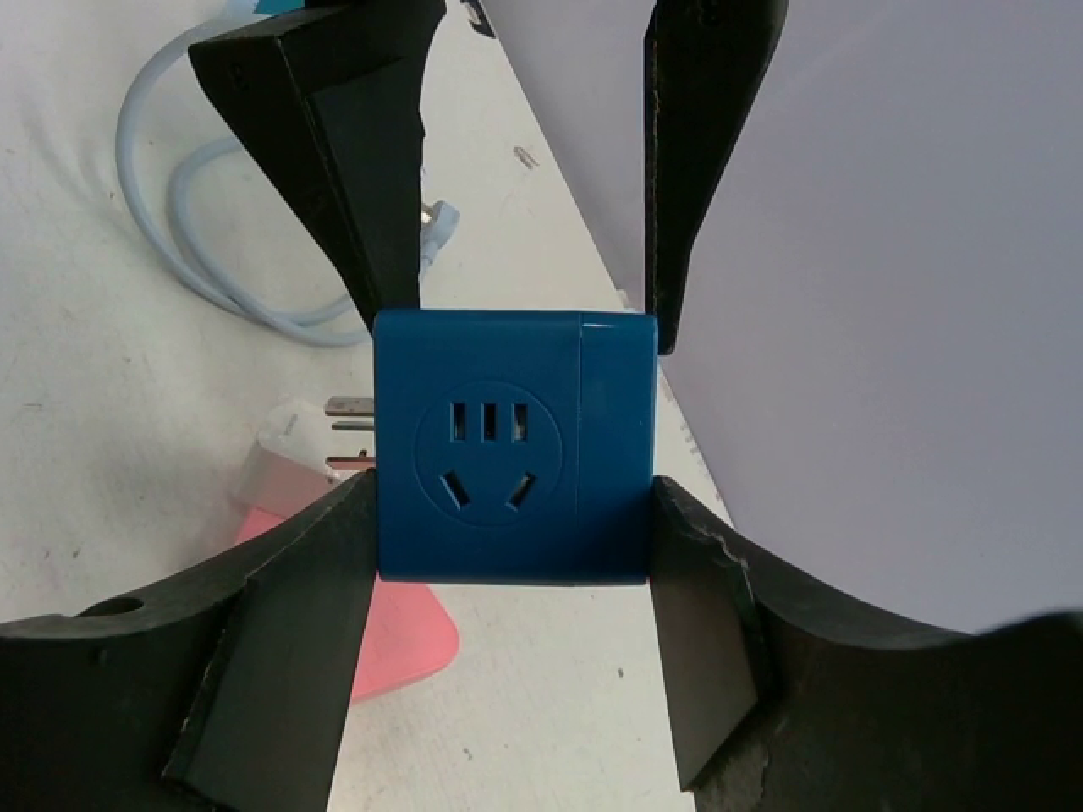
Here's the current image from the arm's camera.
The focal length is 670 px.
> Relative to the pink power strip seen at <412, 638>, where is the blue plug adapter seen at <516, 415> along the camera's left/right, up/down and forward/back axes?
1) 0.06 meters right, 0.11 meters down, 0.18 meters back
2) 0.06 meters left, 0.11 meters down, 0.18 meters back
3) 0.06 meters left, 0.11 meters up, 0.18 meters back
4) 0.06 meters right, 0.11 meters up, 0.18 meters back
4)
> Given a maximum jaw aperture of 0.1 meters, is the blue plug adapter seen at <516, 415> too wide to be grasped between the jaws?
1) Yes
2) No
2)
